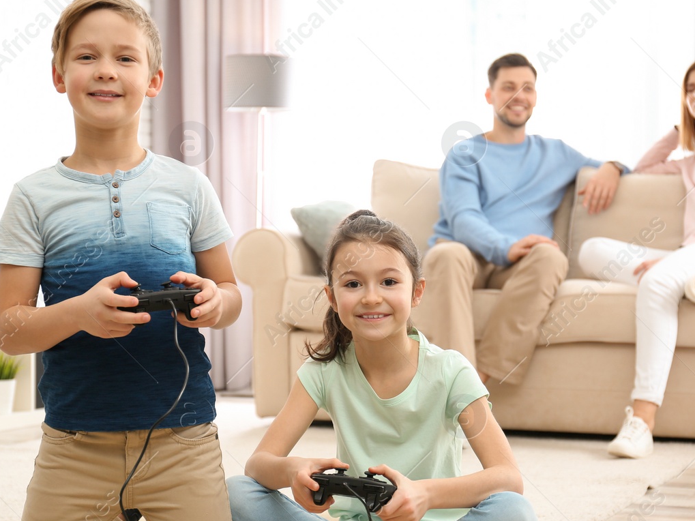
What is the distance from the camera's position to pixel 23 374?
148 inches

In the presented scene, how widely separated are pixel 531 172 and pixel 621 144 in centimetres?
88

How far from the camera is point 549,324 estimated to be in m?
3.16

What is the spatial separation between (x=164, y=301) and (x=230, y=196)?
358 cm

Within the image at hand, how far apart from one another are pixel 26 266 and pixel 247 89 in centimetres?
314

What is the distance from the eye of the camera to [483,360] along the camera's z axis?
3.16 meters

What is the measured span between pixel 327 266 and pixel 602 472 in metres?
1.31

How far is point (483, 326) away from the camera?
3212 millimetres

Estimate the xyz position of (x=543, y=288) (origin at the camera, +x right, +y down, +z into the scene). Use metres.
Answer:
(0.58, 0.08, 3.11)

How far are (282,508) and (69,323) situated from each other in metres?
0.43

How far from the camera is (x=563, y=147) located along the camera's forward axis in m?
3.69

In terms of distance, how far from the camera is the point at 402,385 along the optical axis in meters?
1.56

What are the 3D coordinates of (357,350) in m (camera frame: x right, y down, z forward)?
(0.01, 0.14, 1.59)

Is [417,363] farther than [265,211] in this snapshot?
No

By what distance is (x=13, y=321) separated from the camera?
1.35 m

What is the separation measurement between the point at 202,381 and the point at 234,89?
3183 millimetres

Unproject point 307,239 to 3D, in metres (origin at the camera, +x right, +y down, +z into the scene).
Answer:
(-0.13, -0.07, 3.54)

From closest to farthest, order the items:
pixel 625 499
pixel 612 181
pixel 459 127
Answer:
pixel 625 499, pixel 612 181, pixel 459 127

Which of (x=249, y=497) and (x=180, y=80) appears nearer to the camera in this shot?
(x=249, y=497)

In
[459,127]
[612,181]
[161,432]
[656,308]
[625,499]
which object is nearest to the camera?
[161,432]

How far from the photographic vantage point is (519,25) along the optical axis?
449cm

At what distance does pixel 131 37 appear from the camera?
1.41m

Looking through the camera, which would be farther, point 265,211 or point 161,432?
point 265,211
